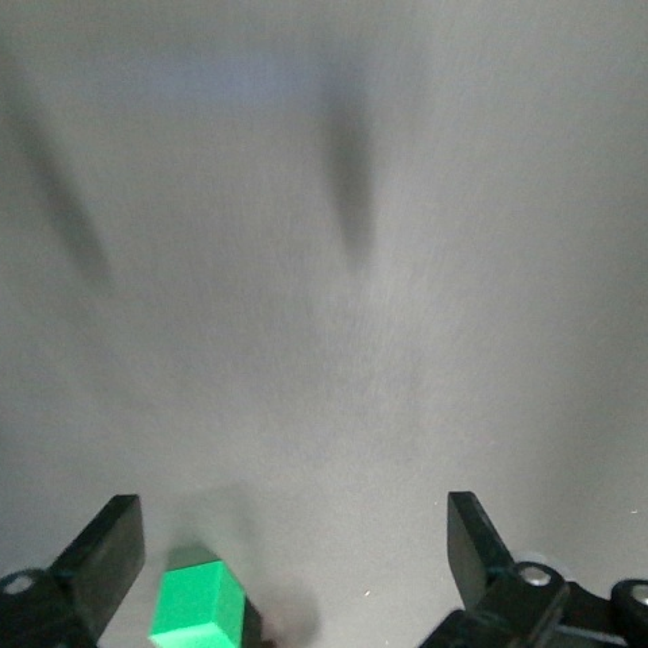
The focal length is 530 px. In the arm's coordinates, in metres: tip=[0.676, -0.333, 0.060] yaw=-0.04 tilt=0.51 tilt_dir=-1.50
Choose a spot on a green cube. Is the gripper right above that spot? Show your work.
Green cube: pixel (200, 600)
Where the gripper would land: (294, 397)
Error right in the picture: about -0.053 m
Error up in the picture: about -0.114 m
Picture right, in the arm's axes = (cos(yaw), sin(yaw)) = (cos(-0.04), sin(-0.04)) = (0.999, -0.040)
Picture up, in the arm's axes = (-sin(yaw), cos(yaw)) = (0.040, 0.999)
Move = error right * picture right + error up * picture up = -0.053 * (0.999, -0.040) + (-0.114) * (0.040, 0.999) = (-0.058, -0.112) m
Target = tip + move = (0.676, -0.333) + (-0.058, -0.112) = (0.618, -0.445) m
Length of the move = sqrt((-0.058)^2 + (-0.112)^2) = 0.126 m
Lined up (within 0.02 m)? 0.126 >= 0.02, so no
